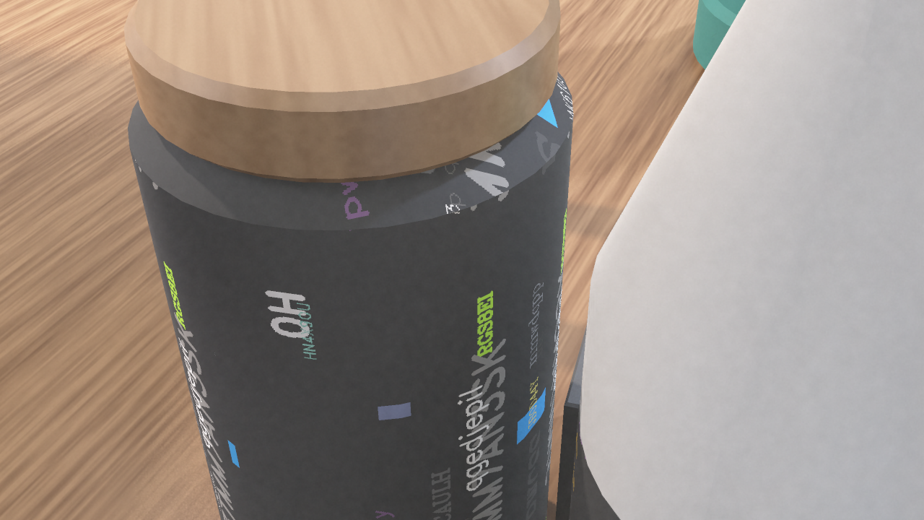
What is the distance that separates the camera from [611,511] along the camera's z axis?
127mm

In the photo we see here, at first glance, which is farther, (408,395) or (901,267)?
(408,395)

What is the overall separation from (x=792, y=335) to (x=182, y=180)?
9.7 centimetres

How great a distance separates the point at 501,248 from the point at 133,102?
0.337 meters

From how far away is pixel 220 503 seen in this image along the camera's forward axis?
8.40 inches

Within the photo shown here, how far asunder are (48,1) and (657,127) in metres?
0.338

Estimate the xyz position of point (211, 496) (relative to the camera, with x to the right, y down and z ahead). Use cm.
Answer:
(-6.8, 6.5, 27.4)

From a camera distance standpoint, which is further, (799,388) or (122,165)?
(122,165)

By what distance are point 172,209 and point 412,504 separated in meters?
0.071

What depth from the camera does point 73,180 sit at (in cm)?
40.1

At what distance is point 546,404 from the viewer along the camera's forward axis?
20.4 cm

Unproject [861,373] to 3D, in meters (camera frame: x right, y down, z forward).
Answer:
(0.038, 0.011, 0.096)

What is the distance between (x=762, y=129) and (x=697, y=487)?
4.0 cm

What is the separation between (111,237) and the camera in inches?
14.56

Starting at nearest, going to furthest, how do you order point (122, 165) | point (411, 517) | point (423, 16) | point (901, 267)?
point (901, 267) → point (423, 16) → point (411, 517) → point (122, 165)

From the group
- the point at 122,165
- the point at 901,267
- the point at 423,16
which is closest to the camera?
the point at 901,267

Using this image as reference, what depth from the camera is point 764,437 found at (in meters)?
0.102

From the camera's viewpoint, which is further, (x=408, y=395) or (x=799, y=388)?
(x=408, y=395)

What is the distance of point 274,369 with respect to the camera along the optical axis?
16.7cm

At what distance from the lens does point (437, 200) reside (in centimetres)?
15.0

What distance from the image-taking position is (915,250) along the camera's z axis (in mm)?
92

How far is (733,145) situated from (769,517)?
0.130 ft

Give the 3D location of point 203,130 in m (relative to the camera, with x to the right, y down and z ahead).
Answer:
(-0.038, -0.019, 0.146)
